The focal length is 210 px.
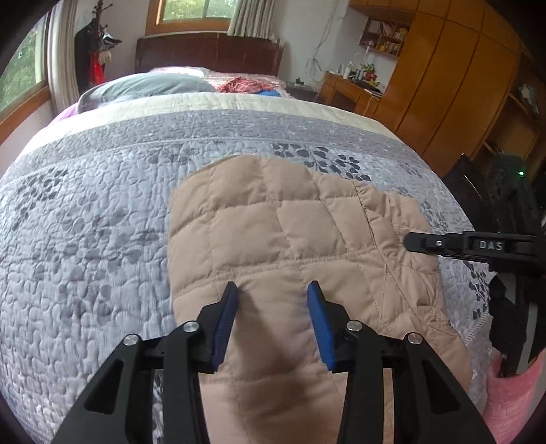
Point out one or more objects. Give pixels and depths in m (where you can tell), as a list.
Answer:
- dark headboard (208,51)
- grey pillow (149,85): 0.631 m
- grey leaf-patterned bedspread (102,222): 0.207 m
- wooden wardrobe (460,85)
- beige quilted jacket (290,222): 0.153 m

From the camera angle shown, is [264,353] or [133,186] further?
[133,186]

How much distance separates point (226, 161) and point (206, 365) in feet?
0.537

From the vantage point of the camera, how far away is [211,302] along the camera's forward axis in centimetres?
12.1

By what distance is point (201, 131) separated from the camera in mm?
367

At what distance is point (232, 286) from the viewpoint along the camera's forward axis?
4.49 inches

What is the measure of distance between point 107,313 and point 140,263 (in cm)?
6.8

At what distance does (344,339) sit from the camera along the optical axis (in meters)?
0.073

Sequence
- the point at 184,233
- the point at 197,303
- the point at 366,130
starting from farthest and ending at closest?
the point at 366,130 > the point at 184,233 > the point at 197,303

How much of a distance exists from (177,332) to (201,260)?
72 millimetres

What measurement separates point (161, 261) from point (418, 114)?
1.983 metres

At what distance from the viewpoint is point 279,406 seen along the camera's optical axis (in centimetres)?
8.4

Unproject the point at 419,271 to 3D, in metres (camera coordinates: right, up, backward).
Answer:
(0.127, -0.034, -0.147)

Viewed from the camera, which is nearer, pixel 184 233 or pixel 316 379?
pixel 316 379

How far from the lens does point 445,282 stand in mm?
272

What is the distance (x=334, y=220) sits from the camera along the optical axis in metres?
0.162

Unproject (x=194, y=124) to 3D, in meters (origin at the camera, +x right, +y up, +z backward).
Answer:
(-0.168, 0.230, -0.383)

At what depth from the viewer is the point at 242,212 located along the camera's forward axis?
0.152m
